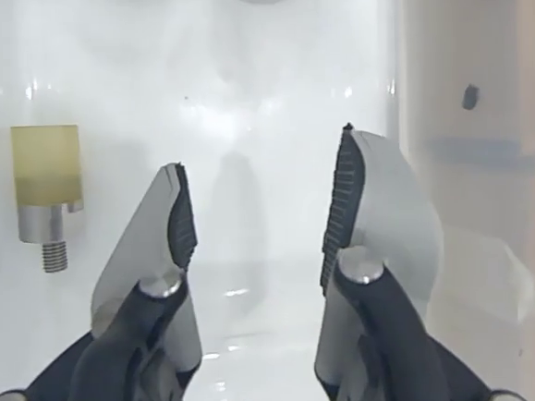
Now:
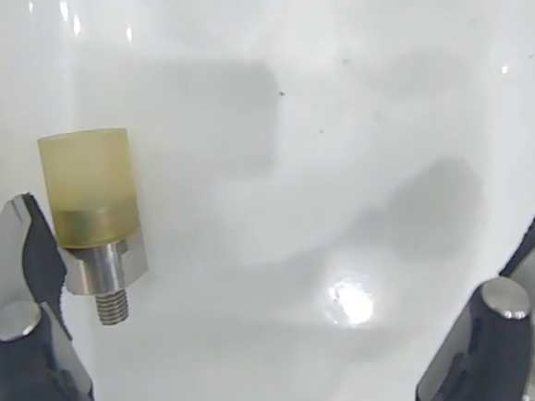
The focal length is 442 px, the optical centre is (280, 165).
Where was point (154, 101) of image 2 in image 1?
[90, 103]
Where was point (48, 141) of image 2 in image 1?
[19, 129]
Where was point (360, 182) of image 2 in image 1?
[242, 156]
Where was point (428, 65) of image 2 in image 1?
[280, 75]
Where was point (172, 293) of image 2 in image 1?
[106, 250]
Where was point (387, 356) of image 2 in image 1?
[273, 284]
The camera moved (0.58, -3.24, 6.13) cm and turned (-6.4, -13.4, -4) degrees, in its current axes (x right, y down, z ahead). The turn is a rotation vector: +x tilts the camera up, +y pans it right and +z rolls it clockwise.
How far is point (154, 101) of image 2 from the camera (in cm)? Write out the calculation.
In image 1: (90, 103)
Lens distortion: small
With the camera's turn undone = (90, 103) rotated by (6.4, 13.4, 4) degrees = (206, 48)
Shift in y = 48 - 101 = -53 px
Pixels from centre = 48 - 165 = -117 px
Depth = (focal length · move down - pixels from centre · move ahead) / shift = (442 · (-3.24) - (-117) · 6.13) / (-53) = (-1432.08 - (-717.21)) / (-53) = -714.87 / (-53) = 13.5 cm
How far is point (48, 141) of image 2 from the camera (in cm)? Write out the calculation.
In image 1: (19, 129)
Lens distortion: small
With the camera's turn undone = (19, 129) rotated by (6.4, 13.4, 4) degrees = (145, 71)
Shift in x = 145 - 48 = 97 px
Pixels from centre = 145 - 280 = -135 px
Depth = (focal length · move right - pixels from centre · move ahead) / shift = (442 · 0.58 - (-135) · 6.13) / 97 = (256.36 - (-827.55)) / 97 = 1083.91 / 97 = 11.2 cm
